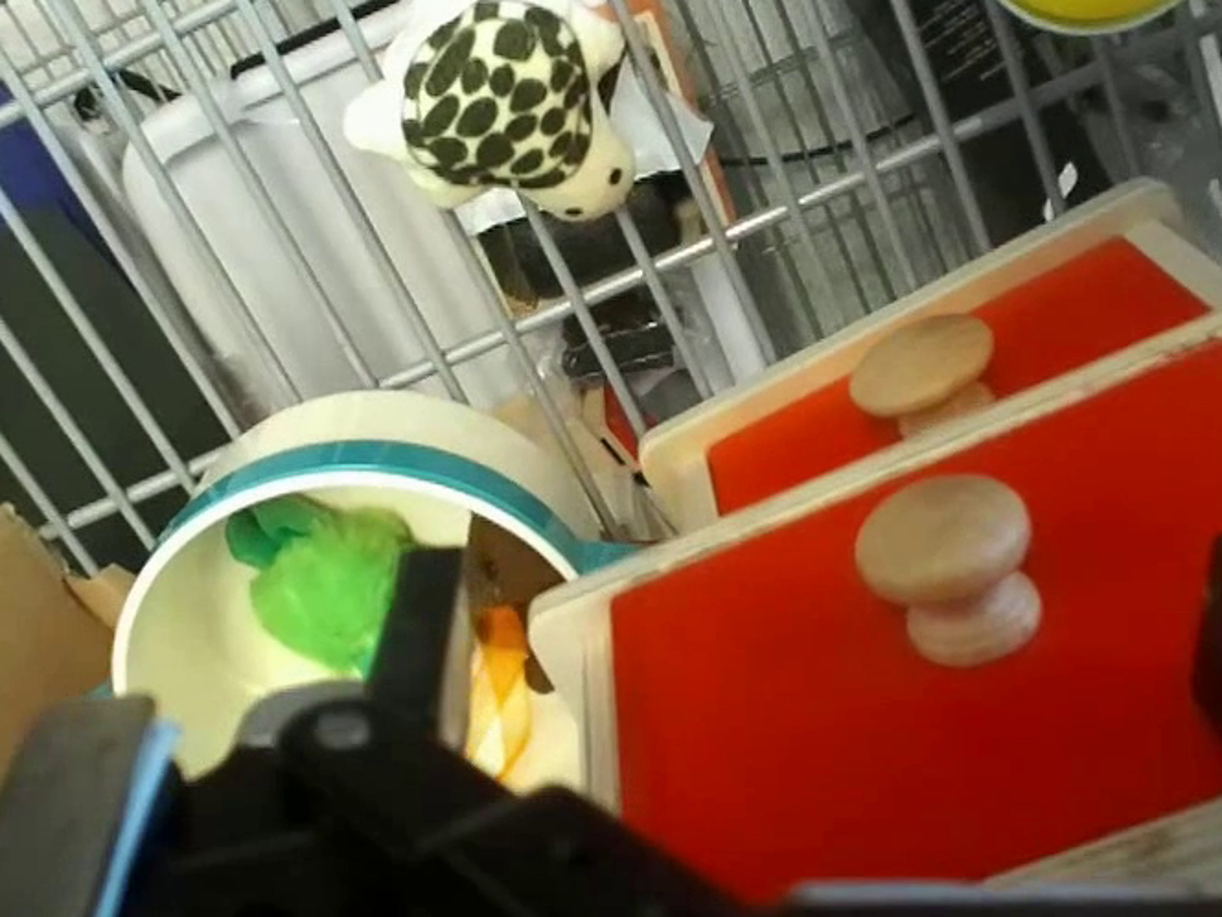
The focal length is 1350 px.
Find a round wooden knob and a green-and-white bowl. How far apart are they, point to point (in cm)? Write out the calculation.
Round wooden knob: pixel (945, 540), depth ≈ 20.3 cm
Green-and-white bowl: pixel (413, 433), depth ≈ 32.9 cm
Offset across the image ≈ 9.9 cm
Depth offset = 32.9 - 20.3 = 12.6 cm
Distance = √(offset across the image² + depth offset²) = √(9.9² + 12.6²) = 16.0 cm
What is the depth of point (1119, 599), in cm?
19.4
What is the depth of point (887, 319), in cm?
34.1
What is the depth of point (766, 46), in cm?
93.2
